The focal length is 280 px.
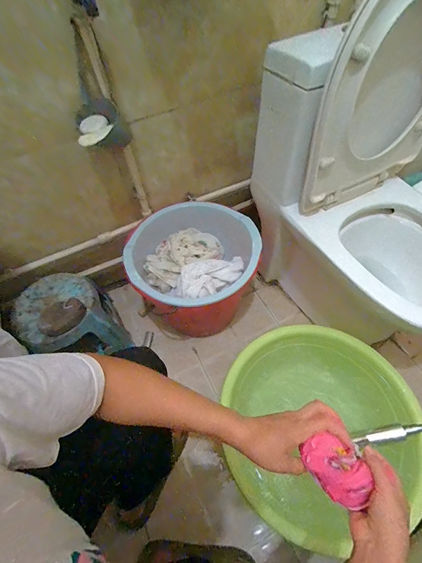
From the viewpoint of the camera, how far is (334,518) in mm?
552

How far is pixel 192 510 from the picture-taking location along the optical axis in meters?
0.70

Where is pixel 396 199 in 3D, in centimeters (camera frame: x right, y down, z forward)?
(51.9, -22.9, 77.3)

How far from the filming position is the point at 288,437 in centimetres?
36.8

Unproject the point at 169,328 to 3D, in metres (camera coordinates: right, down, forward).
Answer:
(-0.146, 0.166, 0.983)

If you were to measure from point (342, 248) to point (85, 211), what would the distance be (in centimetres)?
72.7

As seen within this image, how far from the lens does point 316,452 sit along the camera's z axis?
0.36 m

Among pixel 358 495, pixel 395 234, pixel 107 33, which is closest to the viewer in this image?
pixel 358 495

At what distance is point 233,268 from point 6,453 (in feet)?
2.09

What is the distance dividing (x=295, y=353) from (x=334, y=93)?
60.2 centimetres

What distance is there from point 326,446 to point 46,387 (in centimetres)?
34.3

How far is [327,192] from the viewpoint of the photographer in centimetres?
68.0

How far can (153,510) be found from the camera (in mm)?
691

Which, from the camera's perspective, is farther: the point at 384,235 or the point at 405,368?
the point at 405,368

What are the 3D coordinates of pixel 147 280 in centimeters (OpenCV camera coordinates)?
(-19.1, -0.3, 82.9)

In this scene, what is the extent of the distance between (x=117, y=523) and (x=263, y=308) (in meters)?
0.73

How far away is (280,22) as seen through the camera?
2.185ft

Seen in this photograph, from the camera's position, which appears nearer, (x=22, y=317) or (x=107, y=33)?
(x=107, y=33)

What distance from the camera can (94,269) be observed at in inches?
37.05

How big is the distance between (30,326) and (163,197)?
0.53 meters

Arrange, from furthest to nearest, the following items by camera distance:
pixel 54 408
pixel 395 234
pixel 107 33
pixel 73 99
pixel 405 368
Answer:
pixel 405 368, pixel 395 234, pixel 73 99, pixel 107 33, pixel 54 408

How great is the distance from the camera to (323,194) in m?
0.68

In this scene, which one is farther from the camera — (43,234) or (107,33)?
(43,234)
